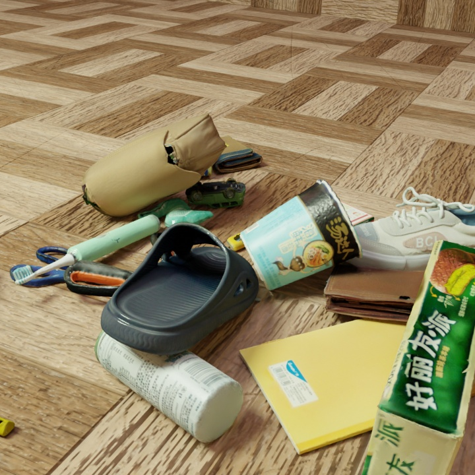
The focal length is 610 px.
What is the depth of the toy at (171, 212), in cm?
86.7
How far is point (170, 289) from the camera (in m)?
0.585
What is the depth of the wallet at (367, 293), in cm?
70.9
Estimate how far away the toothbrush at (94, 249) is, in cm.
75.2
